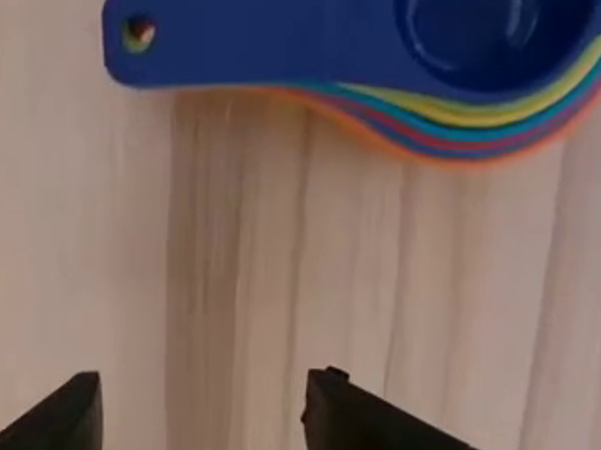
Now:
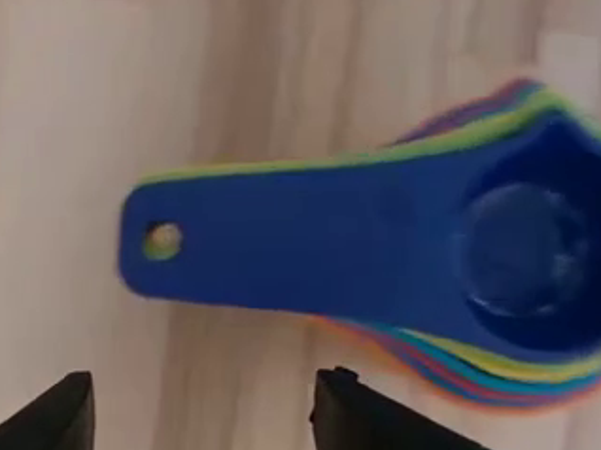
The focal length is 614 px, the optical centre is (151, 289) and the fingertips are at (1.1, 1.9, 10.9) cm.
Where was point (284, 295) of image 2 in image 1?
[247, 67]
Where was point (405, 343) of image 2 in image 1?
[362, 104]
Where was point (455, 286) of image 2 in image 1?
[399, 41]
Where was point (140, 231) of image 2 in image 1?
[120, 28]
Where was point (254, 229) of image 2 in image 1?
[217, 11]
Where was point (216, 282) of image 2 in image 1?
[189, 65]
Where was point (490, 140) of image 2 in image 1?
out of view
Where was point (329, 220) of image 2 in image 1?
out of view
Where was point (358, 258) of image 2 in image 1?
[309, 24]
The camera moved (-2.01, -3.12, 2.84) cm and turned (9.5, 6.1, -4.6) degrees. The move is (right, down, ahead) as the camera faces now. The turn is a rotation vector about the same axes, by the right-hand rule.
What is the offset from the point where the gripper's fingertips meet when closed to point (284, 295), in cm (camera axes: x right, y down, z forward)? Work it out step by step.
Same point in image 1: (247, 67)
Lens distortion: small
Corrected for the turn = (247, 67) rotated by (-9.5, -6.1, 4.6) degrees = (191, 184)
Shift in y = 184 - 295 = -111 px
Pixels from centre = 184 - 289 = -105 px
Depth = (focal length * move down - pixels from centre * move ahead) / shift = (614 * (-3.12) - (-105) * 2.84) / (-111) = (-1915.68 - (-298.2)) / (-111) = -1617.48 / (-111) = 14.6 cm
Right of the camera = (x - centre x) * depth / focal length = (284 - 151) * 14.6 / 614 = 3.2 cm
Down from the camera = (y - centre y) * depth / focal length = (295 - 289) * 14.6 / 614 = 0.1 cm
From the fingertips = (right, down, depth) - fingertips = (3.2, 0.1, 14.6) - (1.1, 1.9, 10.9) = (2.1, -1.8, 3.7) cm
If I closed now, would that point be between the fingertips? no
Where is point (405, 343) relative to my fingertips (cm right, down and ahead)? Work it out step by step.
Same point in image 1: (362, 104)
Lens distortion: small
Corrected for the turn = (362, 104) rotated by (-9.5, -6.1, 4.6) degrees = (295, 228)
Shift in y = 228 - 343 = -115 px
Pixels from centre = 228 - 289 = -61 px
Depth = (focal length * move down - pixels from centre * move ahead) / shift = (614 * (-3.12) - (-61) * 2.84) / (-115) = (-1915.68 - (-173.24)) / (-115) = -1742.44 / (-115) = 15.2 cm
Right of the camera = (x - centre x) * depth / focal length = (405 - 151) * 15.2 / 614 = 6.3 cm
Down from the camera = (y - centre y) * depth / focal length = (343 - 289) * 15.2 / 614 = 1.3 cm
From the fingertips = (right, down, depth) - fingertips = (6.3, 1.3, 15.2) - (1.1, 1.9, 10.9) = (5.2, -0.6, 4.3) cm
If I closed now, would that point be between the fingertips? no
